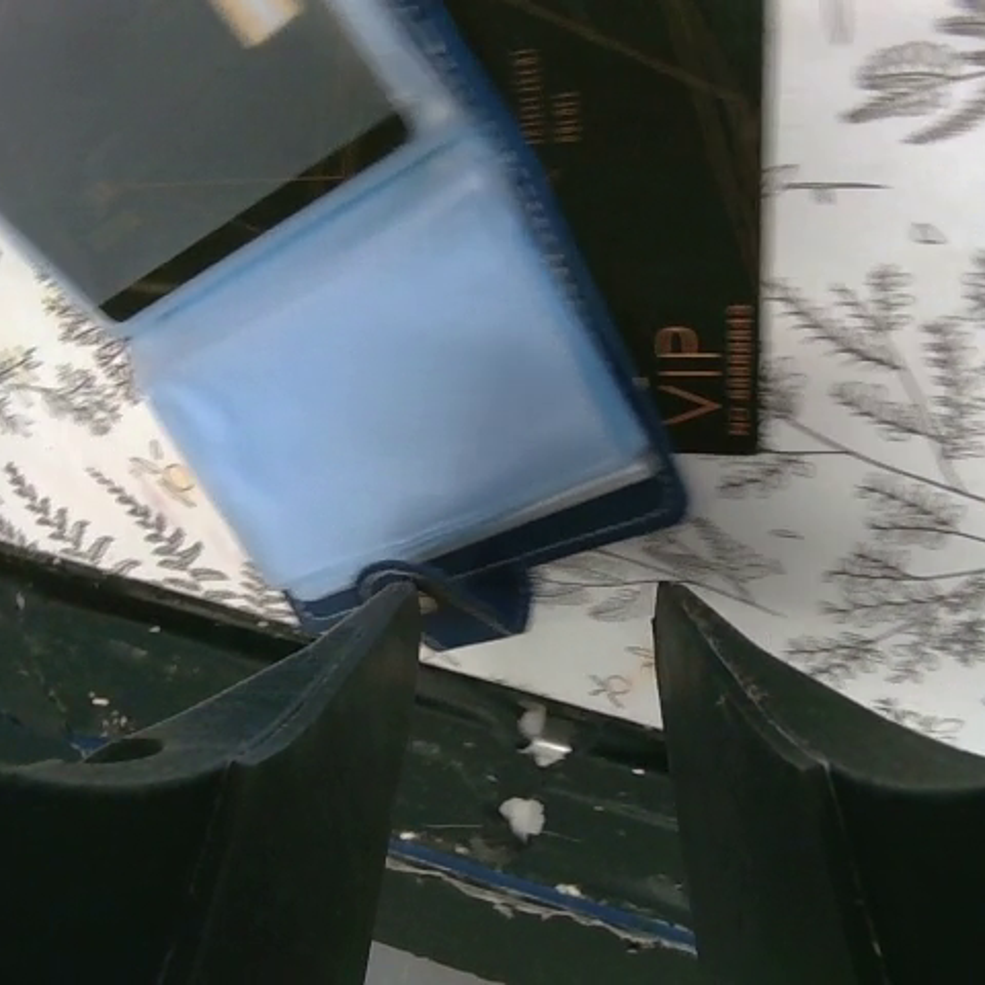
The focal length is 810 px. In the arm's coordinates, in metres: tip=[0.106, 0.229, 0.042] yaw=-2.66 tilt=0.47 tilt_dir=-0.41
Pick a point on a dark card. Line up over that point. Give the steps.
Dark card: at (635, 93)
Spot straight below the gripper: (568, 547)
Offset right in the picture: about 0.008 m
Offset up in the picture: about 0.084 m
Picture right, in the arm's axes = (cos(yaw), sin(yaw)) = (cos(-2.66), sin(-2.66)) = (-0.886, -0.463)
Picture up, in the arm's axes = (-sin(yaw), cos(yaw)) = (0.463, -0.886)
Move = offset right * picture right + offset up * picture up = 0.008 * (-0.886, -0.463) + 0.084 * (0.463, -0.886) = (0.032, -0.078) m
Target = tip + move = (0.106, 0.229) + (0.032, -0.078) = (0.138, 0.151) m
Length of the move = sqrt(0.032^2 + (-0.078)^2) = 0.084 m
Lined up to begin with (within 0.02 m)? 0.084 >= 0.02, so no
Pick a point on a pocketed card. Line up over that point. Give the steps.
Pocketed card: at (292, 195)
Spot straight below the gripper: (568, 547)
Offset right in the picture: about -0.049 m
Offset up in the picture: about 0.068 m
Picture right, in the arm's axes = (cos(yaw), sin(yaw)) = (cos(-2.66), sin(-2.66)) = (-0.886, -0.463)
Picture up, in the arm's axes = (-sin(yaw), cos(yaw)) = (0.463, -0.886)
Move = offset right * picture right + offset up * picture up = -0.049 * (-0.886, -0.463) + 0.068 * (0.463, -0.886) = (0.075, -0.038) m
Target = tip + move = (0.106, 0.229) + (0.075, -0.038) = (0.181, 0.191) m
Length of the move = sqrt(0.075^2 + (-0.038)^2) = 0.084 m
Lined up to begin with (within 0.02 m)? 0.084 >= 0.02, so no
